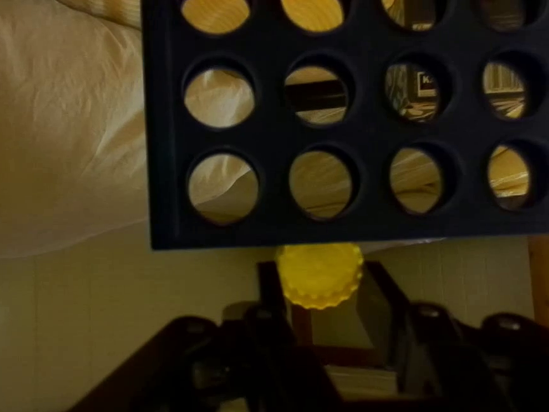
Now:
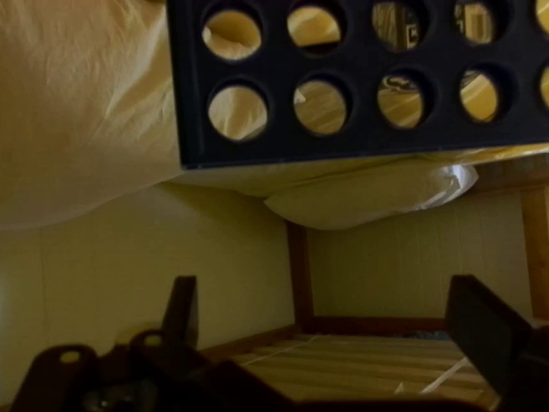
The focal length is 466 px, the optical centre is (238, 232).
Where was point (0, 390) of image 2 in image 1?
out of view
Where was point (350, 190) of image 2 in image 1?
hidden
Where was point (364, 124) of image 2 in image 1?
[372, 206]
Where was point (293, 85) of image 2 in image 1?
[290, 159]
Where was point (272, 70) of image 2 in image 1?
[265, 141]
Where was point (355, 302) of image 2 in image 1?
[356, 334]
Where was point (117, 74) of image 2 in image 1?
[111, 109]
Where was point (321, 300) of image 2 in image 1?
[321, 330]
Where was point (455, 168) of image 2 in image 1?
hidden
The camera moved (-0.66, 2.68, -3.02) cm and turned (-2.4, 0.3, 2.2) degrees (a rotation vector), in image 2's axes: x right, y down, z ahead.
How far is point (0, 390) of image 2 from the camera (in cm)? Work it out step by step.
Match in image 1: out of view, so can't triangulate
Estimated depth: about 121.4 cm
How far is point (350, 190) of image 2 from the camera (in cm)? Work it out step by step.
Match in image 1: hidden, so can't triangulate
Estimated depth: about 163.1 cm
